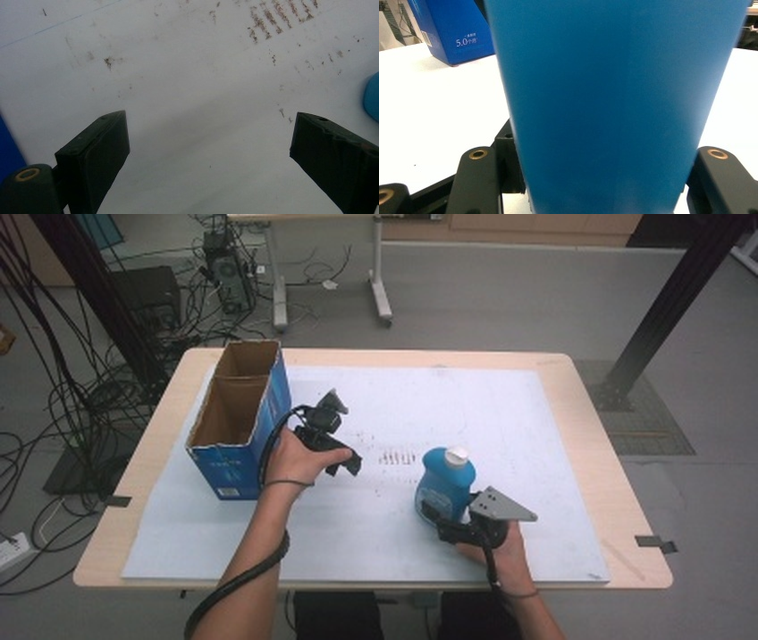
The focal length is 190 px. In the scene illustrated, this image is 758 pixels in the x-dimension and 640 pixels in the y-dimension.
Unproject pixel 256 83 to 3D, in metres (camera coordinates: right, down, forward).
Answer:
(0.055, -0.020, 0.160)

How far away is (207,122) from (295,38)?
0.106m

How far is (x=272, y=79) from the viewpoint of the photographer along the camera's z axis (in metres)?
0.162

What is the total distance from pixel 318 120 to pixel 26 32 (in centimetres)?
19.2

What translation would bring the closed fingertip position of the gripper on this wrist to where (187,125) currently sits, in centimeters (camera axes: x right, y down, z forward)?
(-1.1, 0.7, 3.8)

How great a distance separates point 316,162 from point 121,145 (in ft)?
0.280

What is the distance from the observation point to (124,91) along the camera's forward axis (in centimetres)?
14.7

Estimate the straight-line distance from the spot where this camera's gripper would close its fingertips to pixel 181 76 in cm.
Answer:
5.3

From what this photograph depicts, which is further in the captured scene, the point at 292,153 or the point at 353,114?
the point at 353,114

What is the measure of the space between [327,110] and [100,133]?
7.10 inches

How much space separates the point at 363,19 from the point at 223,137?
170 millimetres

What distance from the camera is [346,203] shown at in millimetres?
65

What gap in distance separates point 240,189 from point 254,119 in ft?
0.191

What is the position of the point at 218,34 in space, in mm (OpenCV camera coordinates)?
(23, -59, 157)

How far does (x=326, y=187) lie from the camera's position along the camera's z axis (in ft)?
0.239

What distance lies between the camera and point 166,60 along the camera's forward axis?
0.152 metres

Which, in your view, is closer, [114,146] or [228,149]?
[114,146]

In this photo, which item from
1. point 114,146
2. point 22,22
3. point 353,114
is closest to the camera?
point 114,146

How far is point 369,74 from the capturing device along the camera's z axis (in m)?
0.175

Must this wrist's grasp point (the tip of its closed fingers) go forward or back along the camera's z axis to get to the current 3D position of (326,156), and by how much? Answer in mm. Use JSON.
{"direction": "back", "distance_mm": 41}

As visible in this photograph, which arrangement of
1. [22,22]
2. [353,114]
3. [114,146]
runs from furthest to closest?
[353,114], [22,22], [114,146]

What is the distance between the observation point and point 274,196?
160 millimetres

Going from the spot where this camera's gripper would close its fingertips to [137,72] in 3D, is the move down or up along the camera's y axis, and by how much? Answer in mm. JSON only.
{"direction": "up", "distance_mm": 34}

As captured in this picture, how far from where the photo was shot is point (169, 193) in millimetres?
149

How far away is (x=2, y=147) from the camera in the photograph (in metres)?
0.134

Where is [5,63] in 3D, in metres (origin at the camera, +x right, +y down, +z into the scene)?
(-0.131, -0.031, 0.138)
